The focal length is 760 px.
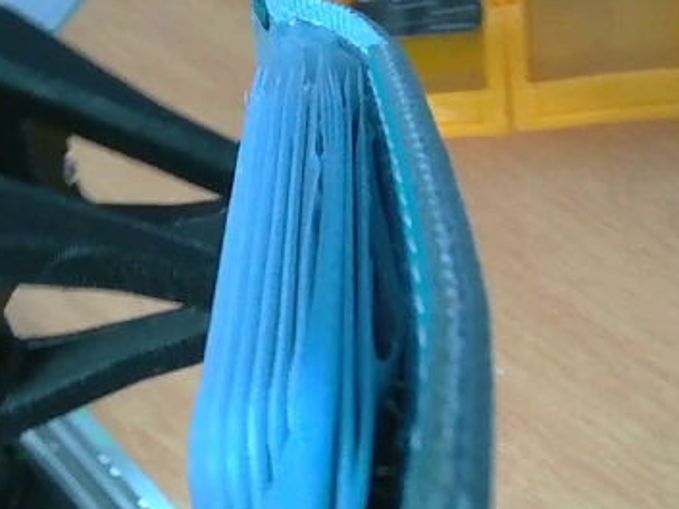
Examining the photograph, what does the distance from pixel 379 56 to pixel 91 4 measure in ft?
1.993

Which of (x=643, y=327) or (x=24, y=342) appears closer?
(x=24, y=342)

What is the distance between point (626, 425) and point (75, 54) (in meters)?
0.371

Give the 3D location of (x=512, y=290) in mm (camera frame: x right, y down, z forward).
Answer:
(104, 22, 463)

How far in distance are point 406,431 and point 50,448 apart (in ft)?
1.684

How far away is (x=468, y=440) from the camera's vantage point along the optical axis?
0.061 metres

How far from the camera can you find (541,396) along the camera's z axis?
44.1 centimetres

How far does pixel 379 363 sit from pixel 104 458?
490 mm

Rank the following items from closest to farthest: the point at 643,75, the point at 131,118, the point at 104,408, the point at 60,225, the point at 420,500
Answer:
the point at 420,500 → the point at 60,225 → the point at 131,118 → the point at 643,75 → the point at 104,408

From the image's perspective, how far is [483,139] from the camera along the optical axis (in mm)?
495

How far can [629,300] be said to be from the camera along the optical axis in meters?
0.443

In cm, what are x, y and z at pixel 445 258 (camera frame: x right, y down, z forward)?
(1.0, 0.0, 7.0)

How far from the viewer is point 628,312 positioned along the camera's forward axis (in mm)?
441

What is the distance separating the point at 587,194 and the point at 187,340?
0.376 metres

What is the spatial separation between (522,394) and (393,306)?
0.396 meters

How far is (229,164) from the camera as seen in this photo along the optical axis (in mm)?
154

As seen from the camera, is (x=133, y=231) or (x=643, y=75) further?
(x=643, y=75)

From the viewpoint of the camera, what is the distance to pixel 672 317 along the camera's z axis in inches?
17.09

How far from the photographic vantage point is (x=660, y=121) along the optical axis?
0.466 metres

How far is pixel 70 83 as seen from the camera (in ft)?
0.487

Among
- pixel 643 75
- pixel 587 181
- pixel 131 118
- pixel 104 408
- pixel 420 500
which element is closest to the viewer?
pixel 420 500

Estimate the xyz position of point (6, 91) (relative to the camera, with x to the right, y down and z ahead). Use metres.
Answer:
(-0.066, -0.033, 0.148)
